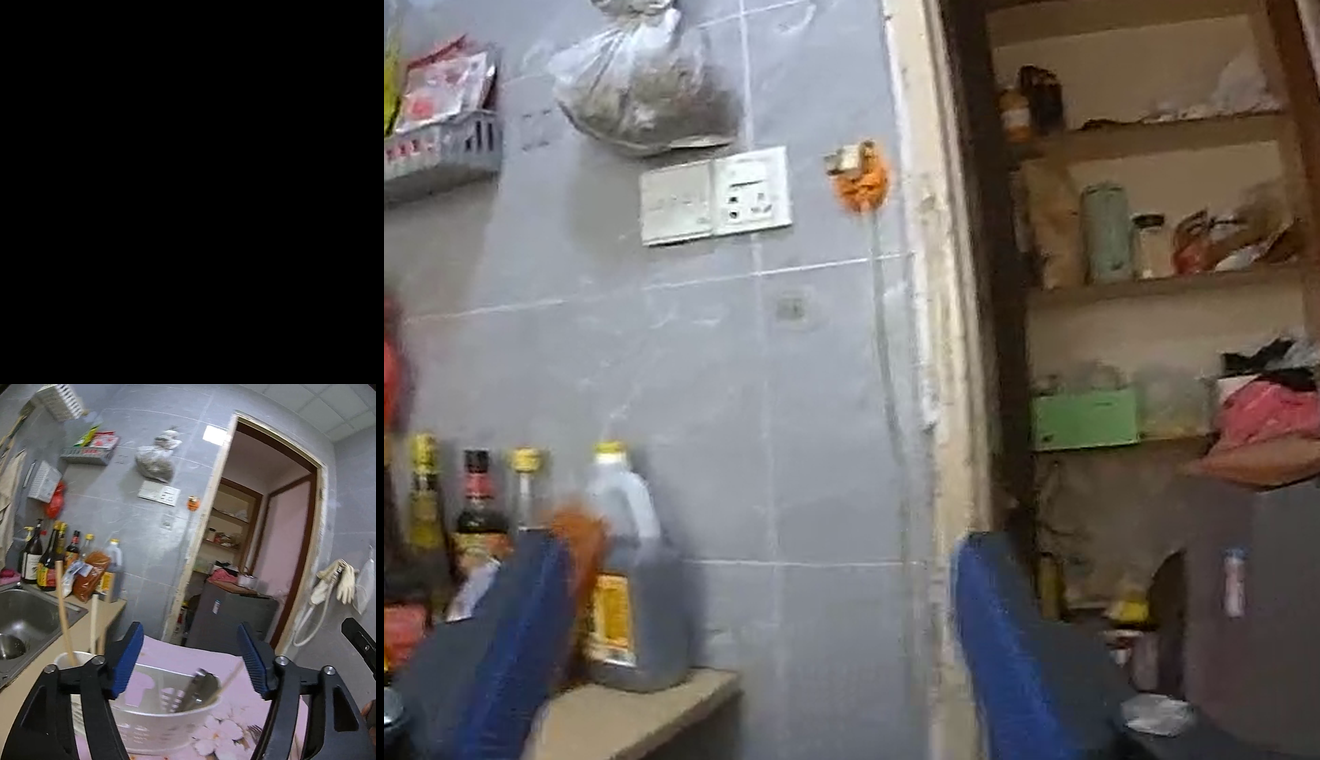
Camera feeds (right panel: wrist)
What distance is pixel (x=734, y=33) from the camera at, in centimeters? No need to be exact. That's 85 cm.
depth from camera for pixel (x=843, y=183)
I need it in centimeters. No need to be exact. 80 cm or so.
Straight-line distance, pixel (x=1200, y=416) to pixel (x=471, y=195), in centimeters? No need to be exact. roughly 159 cm
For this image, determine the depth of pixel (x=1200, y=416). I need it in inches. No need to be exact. 72 in from the camera.
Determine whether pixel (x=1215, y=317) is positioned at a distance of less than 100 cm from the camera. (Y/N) N
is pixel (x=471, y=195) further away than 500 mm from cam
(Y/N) Y
